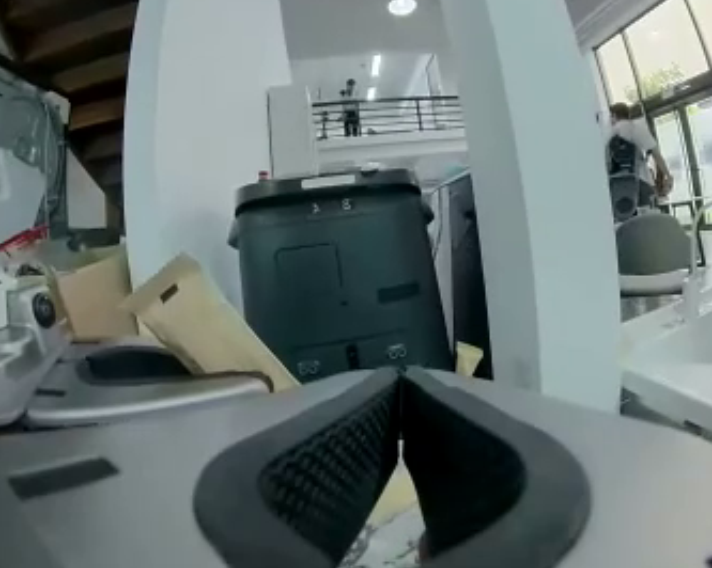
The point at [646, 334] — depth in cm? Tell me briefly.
Around 68.8 cm.
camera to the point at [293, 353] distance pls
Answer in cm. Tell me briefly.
About 84.3 cm.
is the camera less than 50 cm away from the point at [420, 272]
no
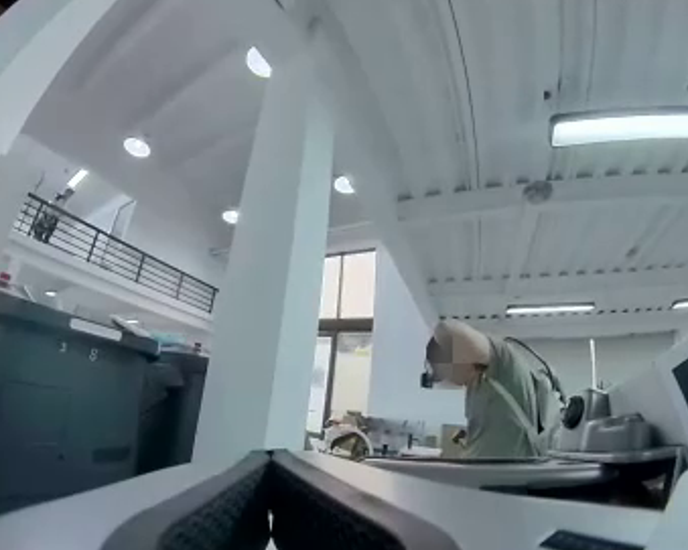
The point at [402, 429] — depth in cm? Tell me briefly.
Around 476.1 cm.
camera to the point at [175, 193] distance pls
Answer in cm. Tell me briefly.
About 582.3 cm.
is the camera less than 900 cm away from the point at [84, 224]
yes
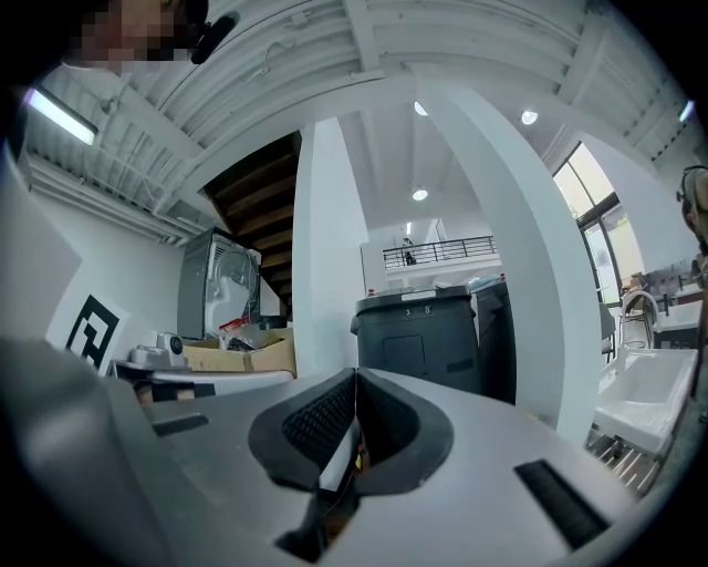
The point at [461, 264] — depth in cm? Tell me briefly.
Around 506.6 cm.
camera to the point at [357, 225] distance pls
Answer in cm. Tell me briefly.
About 217.1 cm.
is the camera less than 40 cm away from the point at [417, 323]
no
